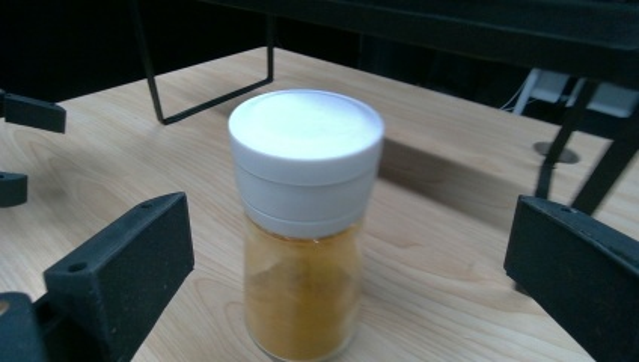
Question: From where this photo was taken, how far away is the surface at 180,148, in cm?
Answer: 27.9 centimetres

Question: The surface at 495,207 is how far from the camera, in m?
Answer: 0.236 metres

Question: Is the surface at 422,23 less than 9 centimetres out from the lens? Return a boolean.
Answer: false

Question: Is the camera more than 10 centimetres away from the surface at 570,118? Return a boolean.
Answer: true

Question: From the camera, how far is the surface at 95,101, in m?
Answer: 0.341 metres

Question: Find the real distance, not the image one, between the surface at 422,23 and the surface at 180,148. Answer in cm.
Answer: 21.7 centimetres

